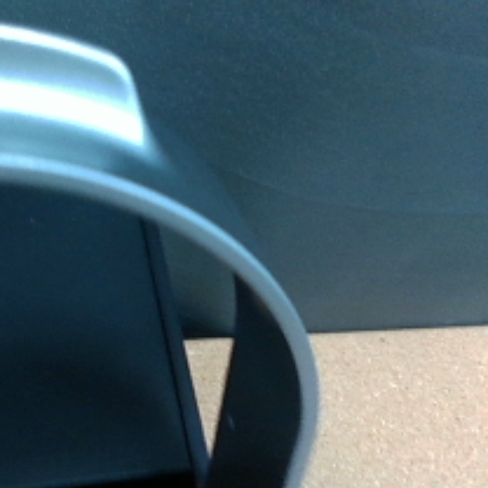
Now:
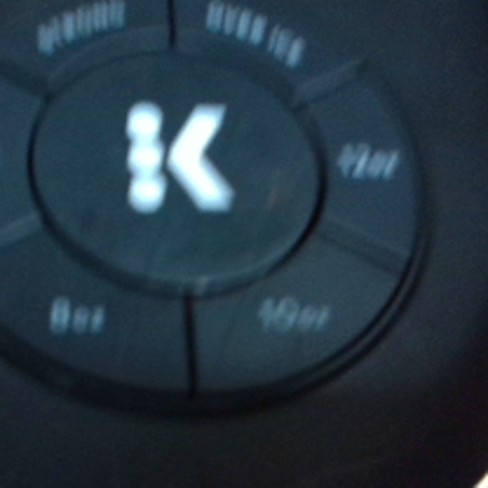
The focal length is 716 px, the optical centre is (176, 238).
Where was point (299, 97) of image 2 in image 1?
out of view
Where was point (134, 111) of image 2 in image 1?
out of view
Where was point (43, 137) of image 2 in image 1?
out of view
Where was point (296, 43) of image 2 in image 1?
out of view
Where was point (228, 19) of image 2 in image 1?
out of view
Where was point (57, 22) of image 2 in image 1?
out of view
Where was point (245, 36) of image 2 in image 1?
out of view
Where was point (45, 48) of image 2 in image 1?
out of view
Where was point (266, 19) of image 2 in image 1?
out of view
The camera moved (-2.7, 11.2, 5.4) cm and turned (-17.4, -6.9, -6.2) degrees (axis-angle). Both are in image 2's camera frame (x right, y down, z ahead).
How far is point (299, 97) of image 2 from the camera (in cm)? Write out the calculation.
Match in image 1: out of view, so can't triangulate
Estimated depth ≈ 10.3 cm
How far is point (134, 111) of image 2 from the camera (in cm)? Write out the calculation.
Match in image 1: out of view, so can't triangulate
Estimated depth ≈ 9.9 cm
